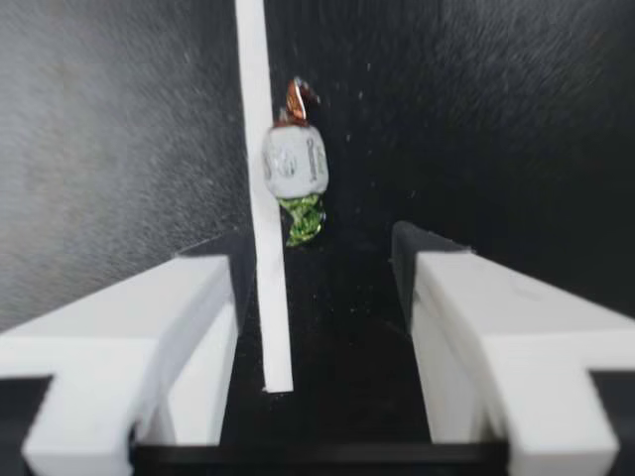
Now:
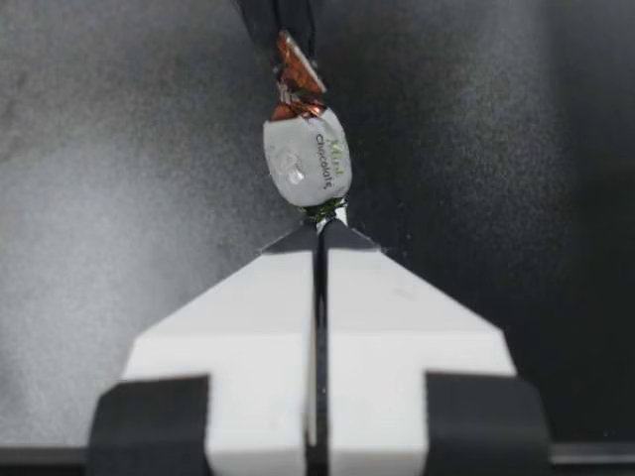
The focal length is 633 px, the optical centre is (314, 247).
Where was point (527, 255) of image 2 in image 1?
[563, 122]
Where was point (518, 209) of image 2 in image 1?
[556, 44]
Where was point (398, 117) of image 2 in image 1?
out of view
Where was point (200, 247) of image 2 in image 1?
[19, 91]
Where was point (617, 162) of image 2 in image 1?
out of view
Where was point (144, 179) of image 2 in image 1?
out of view
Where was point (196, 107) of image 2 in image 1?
out of view
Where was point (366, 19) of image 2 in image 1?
out of view
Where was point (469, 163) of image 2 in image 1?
out of view
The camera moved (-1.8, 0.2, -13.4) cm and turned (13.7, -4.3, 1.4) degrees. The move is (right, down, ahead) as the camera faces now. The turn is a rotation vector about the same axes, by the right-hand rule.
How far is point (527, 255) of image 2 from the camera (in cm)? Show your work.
In image 1: (563, 122)
Lens distortion: small
With the camera's turn undone = (563, 122) rotated by (-13.7, 4.3, -1.4) degrees = (613, 267)
Parallax in x = 613 - 527 = 86 px
Pixels from centre = 613 - 314 = 299 px
Depth = (focal length * move right - pixels from centre * move ahead) / parallax = (633 * (-1.8) - 299 * (-13.4)) / 86 = (-1139.4 - (-4006.6)) / 86 = 2867.2 / 86 = 33.3 cm
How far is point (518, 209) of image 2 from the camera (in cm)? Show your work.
In image 1: (556, 44)
Lens distortion: small
With the camera's turn undone = (556, 44) rotated by (-13.7, 4.3, -1.4) degrees = (596, 192)
Parallax in x = 596 - 518 = 78 px
Pixels from centre = 596 - 314 = 282 px
Depth = (focal length * move right - pixels from centre * move ahead) / parallax = (633 * (-1.8) - 282 * (-13.4)) / 78 = (-1139.4 - (-3778.8)) / 78 = 2639.4 / 78 = 33.8 cm
